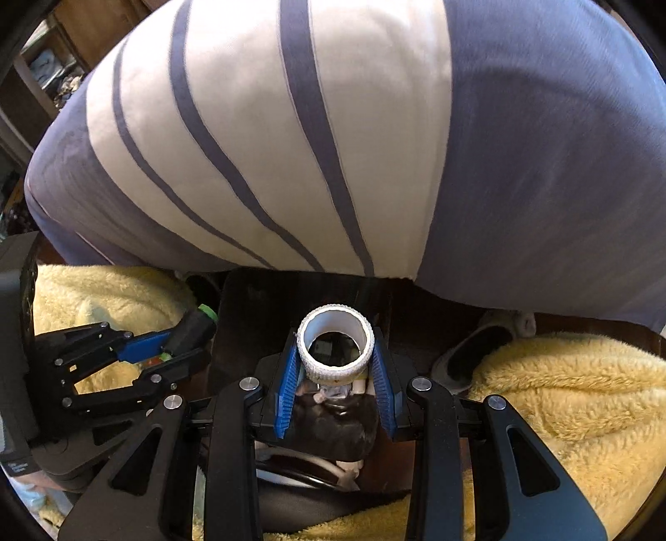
spatial distance the white tape roll at (336, 347) to the slipper at (470, 353) (centimetres):
23.3
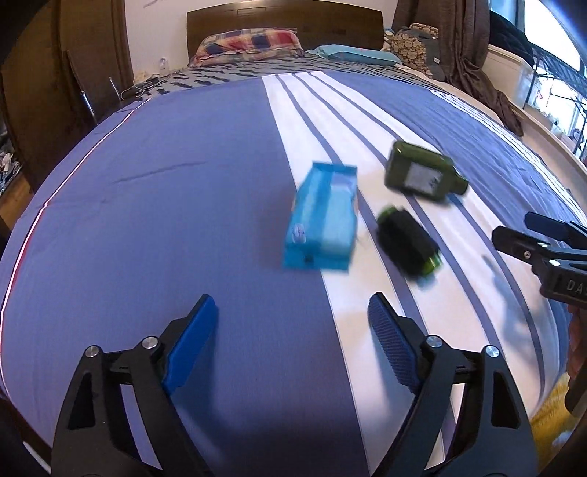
spatial distance the black cylinder at (407, 243) to the flat blue packet at (323, 218) (centimetres):
5.5
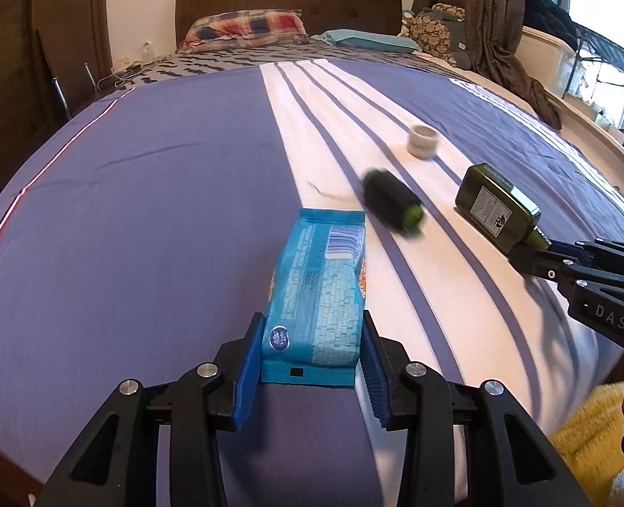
spatial distance pixel (228, 391) to the blue snack packet at (319, 285) (centimetres):
6.1
